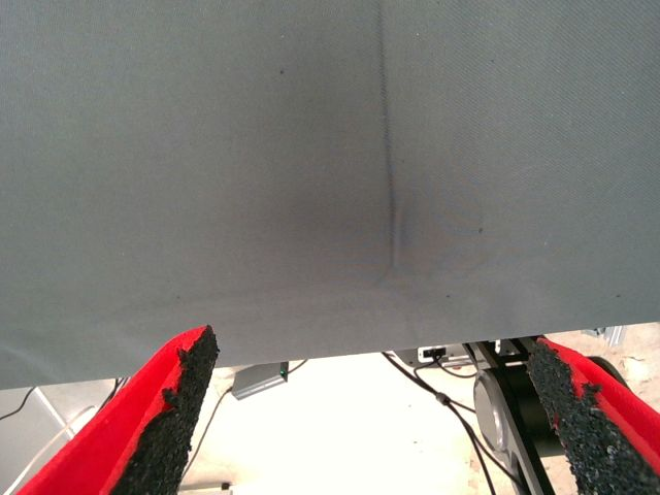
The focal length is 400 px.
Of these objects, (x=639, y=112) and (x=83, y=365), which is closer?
(x=639, y=112)

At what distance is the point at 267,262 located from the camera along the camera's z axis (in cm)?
22.3

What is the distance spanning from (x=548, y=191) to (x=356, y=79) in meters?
0.116

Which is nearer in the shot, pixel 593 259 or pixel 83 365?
pixel 593 259

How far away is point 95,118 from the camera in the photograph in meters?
0.180

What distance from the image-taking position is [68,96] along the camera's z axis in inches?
6.89

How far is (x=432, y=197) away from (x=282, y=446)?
1.740 metres

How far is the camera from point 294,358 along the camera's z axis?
261 millimetres

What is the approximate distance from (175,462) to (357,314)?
0.572 ft

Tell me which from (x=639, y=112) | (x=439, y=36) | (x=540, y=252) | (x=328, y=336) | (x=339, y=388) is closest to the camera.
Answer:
(x=439, y=36)

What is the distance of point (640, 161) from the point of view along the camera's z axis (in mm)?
202

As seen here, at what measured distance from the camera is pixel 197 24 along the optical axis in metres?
0.162

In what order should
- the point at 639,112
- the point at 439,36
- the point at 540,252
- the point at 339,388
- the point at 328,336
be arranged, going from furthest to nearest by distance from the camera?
1. the point at 339,388
2. the point at 328,336
3. the point at 540,252
4. the point at 639,112
5. the point at 439,36

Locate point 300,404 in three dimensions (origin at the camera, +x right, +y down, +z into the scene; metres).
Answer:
(-0.142, 0.599, 1.564)

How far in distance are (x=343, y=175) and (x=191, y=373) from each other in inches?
5.34

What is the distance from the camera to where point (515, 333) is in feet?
0.845

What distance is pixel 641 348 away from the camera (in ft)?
4.671

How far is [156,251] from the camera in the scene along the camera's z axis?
0.217 metres

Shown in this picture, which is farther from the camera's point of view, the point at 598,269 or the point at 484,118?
the point at 598,269

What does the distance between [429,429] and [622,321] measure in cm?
158.6

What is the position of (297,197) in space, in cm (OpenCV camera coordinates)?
(-2.0, -2.7, 20.4)

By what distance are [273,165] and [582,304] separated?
8.09 inches

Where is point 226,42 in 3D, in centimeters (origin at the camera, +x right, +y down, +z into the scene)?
(-4.6, -8.7, 16.6)
